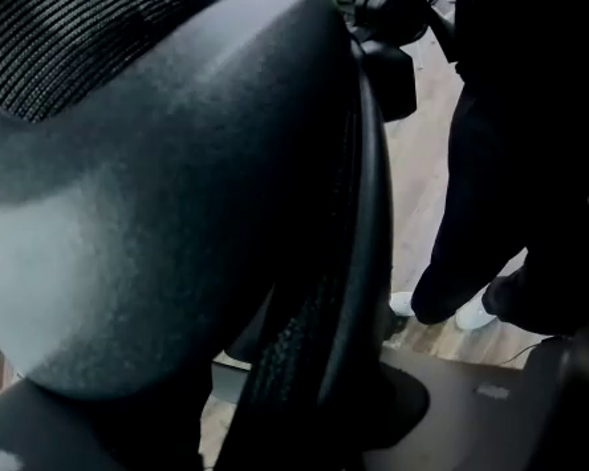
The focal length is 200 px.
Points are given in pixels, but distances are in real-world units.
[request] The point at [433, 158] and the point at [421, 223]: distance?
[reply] 49.2 cm
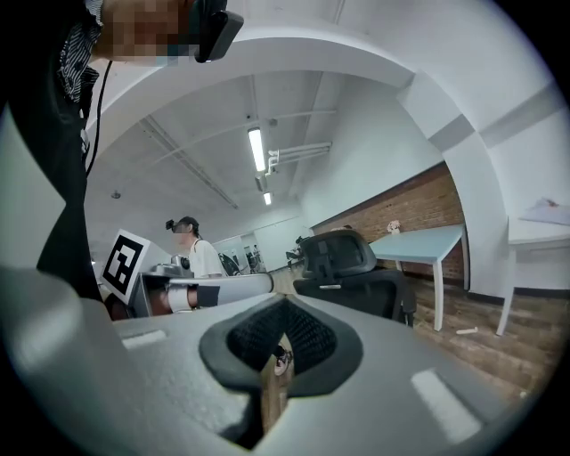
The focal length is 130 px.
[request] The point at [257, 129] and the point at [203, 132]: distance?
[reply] 115.8 cm
